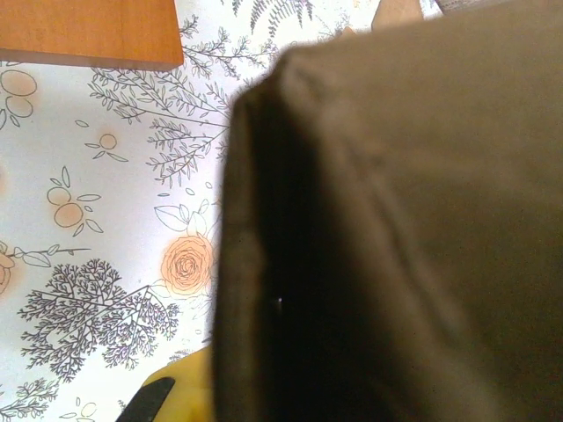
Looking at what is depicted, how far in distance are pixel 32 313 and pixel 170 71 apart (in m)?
0.147

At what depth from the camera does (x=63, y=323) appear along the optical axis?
16.6cm

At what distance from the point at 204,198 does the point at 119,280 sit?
73 mm

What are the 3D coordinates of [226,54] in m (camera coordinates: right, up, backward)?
(-0.040, 0.109, -0.238)

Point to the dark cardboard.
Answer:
(396, 229)

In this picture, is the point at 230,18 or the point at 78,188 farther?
the point at 230,18

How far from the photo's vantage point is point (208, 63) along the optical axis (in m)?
0.226

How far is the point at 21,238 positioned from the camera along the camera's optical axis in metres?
0.151

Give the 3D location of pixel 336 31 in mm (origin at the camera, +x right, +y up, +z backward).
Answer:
(53, 183, -346)

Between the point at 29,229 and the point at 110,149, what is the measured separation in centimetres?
5.4

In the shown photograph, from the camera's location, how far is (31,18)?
0.448ft

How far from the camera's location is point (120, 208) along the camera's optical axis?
18.5 centimetres

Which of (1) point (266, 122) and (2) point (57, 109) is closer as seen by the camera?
(1) point (266, 122)

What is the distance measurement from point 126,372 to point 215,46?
8.26 inches

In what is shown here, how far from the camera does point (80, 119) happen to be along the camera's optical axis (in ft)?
0.550

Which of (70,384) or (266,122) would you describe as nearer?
(266,122)

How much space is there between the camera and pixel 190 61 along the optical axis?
215 millimetres

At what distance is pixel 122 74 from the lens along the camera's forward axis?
0.182 meters
